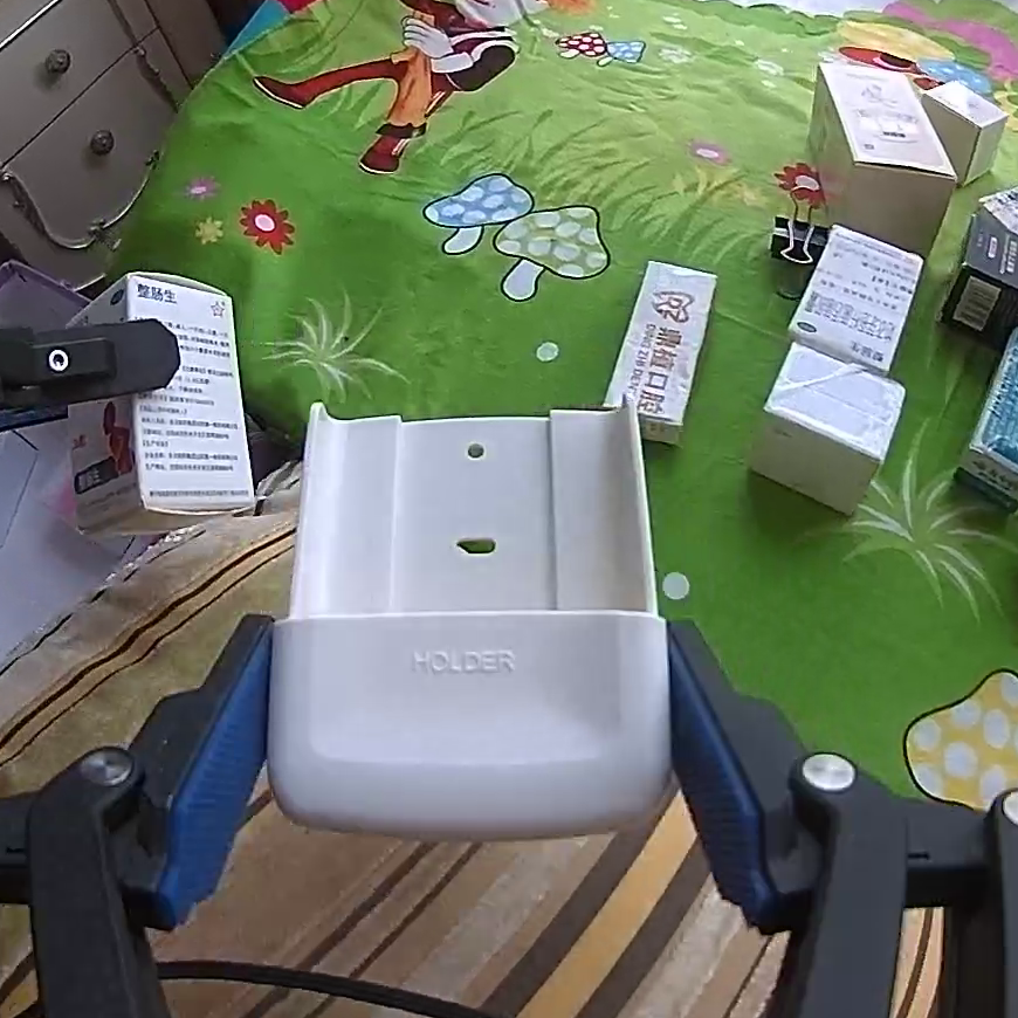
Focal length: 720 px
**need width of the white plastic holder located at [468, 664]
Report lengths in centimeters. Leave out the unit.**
5.9

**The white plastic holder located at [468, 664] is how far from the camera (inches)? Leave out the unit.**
4.1

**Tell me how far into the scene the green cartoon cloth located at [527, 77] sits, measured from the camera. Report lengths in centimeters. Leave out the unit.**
42.0

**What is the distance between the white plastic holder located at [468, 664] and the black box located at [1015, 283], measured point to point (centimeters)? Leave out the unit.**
27.2

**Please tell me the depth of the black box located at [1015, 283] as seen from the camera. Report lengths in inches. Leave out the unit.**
8.9

